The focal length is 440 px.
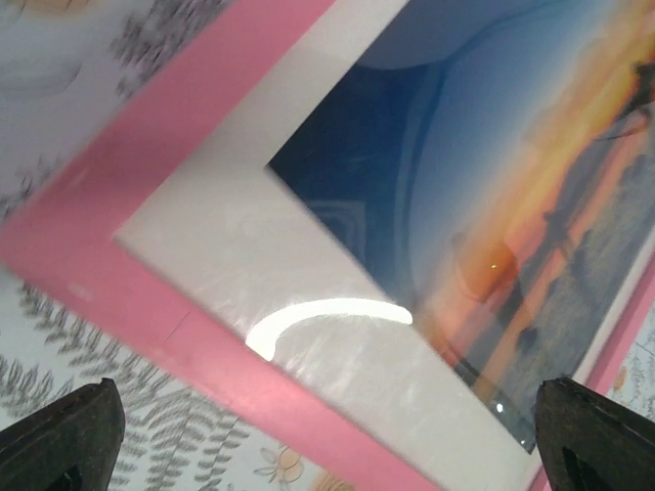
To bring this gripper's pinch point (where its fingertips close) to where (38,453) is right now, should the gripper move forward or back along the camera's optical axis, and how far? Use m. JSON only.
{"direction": "back", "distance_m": 0.027}

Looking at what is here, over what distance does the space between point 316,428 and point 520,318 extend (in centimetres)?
14.0

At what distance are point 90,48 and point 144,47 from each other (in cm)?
1.5

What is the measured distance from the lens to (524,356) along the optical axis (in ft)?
0.88

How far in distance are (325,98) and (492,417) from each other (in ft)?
0.69

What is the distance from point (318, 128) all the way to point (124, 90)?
68 mm

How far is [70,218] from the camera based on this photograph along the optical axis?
0.410 feet

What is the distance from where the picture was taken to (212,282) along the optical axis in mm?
154

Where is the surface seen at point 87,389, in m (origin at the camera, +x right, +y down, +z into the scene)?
(-0.047, 0.028, 0.085)

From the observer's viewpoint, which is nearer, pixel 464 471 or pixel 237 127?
pixel 237 127

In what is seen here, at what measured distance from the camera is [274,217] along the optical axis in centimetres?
16.3

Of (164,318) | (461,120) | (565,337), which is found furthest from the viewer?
(565,337)

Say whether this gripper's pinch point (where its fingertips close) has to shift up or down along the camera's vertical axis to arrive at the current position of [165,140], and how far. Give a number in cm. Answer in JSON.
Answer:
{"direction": "up", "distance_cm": 6.7}

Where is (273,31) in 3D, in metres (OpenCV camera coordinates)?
(-0.018, -0.073, 0.150)

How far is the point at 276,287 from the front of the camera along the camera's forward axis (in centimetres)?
16.9

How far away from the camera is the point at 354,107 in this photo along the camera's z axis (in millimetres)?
173

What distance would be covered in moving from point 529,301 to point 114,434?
0.774ft

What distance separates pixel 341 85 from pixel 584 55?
0.558ft

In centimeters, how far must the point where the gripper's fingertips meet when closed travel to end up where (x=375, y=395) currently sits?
12.1

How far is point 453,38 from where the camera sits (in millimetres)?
196

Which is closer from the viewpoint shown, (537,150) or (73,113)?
(73,113)

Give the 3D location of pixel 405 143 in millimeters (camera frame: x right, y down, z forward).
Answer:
(33, -44, 190)

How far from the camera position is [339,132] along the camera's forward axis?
171 mm

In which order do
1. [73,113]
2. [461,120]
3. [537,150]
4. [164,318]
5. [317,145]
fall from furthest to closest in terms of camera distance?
[537,150]
[461,120]
[317,145]
[164,318]
[73,113]

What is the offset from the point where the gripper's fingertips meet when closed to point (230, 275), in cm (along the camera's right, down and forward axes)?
(-3.4, -2.3, 6.2)

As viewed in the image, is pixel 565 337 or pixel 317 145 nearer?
pixel 317 145

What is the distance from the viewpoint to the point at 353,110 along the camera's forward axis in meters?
0.17
